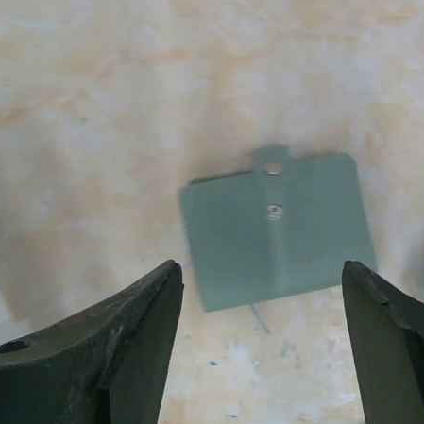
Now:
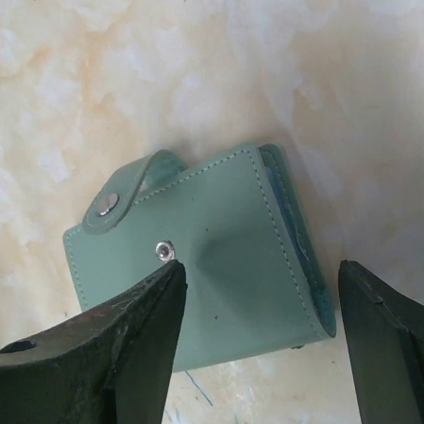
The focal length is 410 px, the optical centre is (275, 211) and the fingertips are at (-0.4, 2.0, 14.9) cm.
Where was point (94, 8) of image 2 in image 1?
[235, 39]
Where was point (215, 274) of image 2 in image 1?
[309, 231]
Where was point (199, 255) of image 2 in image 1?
[299, 218]
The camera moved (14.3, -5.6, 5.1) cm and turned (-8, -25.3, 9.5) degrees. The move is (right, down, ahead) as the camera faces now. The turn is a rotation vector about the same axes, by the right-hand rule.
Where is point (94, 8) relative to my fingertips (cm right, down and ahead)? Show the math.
Match in image 1: (235, 39)
Lens distortion: small
Without the rotation = (235, 39) rotated by (8, 25.3, -9.5) degrees = (388, -48)
Shift in x = 388 - 94 = 294 px
Pixels from centre = 388 - 275 = 113 px
Depth = (focal length × move right - pixels from centre × move ahead) / shift = (410 × 14.3 - 113 × 5.1) / 294 = (5863 - 576.3) / 294 = 5286.7 / 294 = 18.0 cm
Right of the camera = (x - centre x) × depth / focal length = (94 - 275) × 18.0 / 410 = -7.9 cm
Down from the camera = (y - centre y) × depth / focal length = (8 - 211) × 18.0 / 410 = -8.9 cm
From the fingertips = (right, down, depth) - fingertips = (-7.9, -8.9, 18.0) - (-0.4, 2.0, 14.9) = (-7.5, -10.9, 3.1) cm
Is that point where the fingertips would close? no
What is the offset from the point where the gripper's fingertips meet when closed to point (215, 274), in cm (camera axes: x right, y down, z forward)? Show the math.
Match in image 1: (309, 231)
Lens distortion: small
Without the rotation = (309, 231) rotated by (8, 25.3, -9.5) degrees = (510, 148)
Shift in x = 510 - 215 = 295 px
Pixels from centre = 510 - 275 = 235 px
Depth = (focal length × move right - pixels from centre × move ahead) / shift = (410 × 14.3 - 235 × 5.1) / 295 = (5863 - 1198.5) / 295 = 4664.5 / 295 = 15.8 cm
Right of the camera = (x - centre x) × depth / focal length = (215 - 275) × 15.8 / 410 = -2.3 cm
Down from the camera = (y - centre y) × depth / focal length = (274 - 211) × 15.8 / 410 = 2.4 cm
From the fingertips = (right, down, depth) - fingertips = (-2.3, 2.4, 15.8) - (-0.4, 2.0, 14.9) = (-1.9, 0.4, 0.9) cm
Is that point where the fingertips would close? yes
